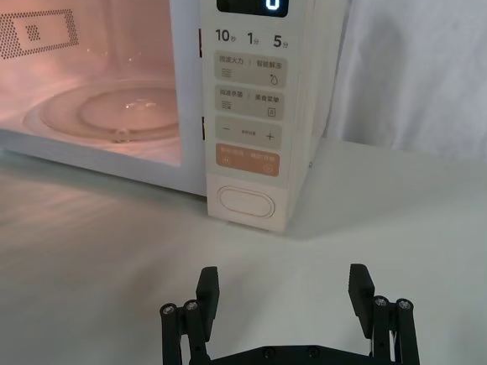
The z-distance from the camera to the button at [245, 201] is 31.7 centimetres.
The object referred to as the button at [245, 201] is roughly 5.6 centimetres long.
